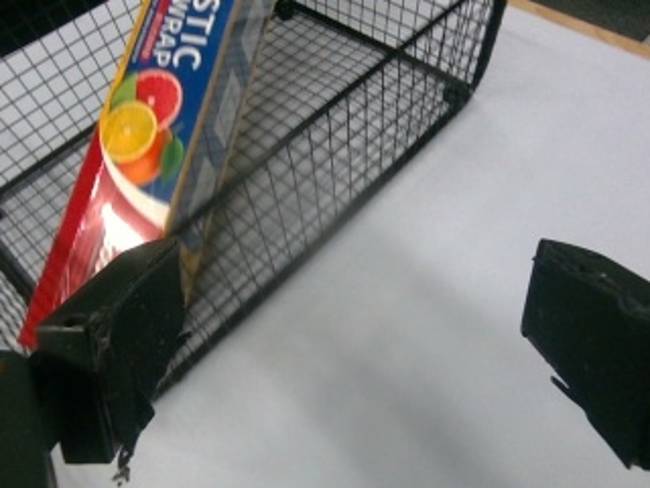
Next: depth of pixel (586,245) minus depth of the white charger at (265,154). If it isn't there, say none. none
What distance separates the box at (155,131) from the camera? If it isn't there, say none. It's 0.206 m away.
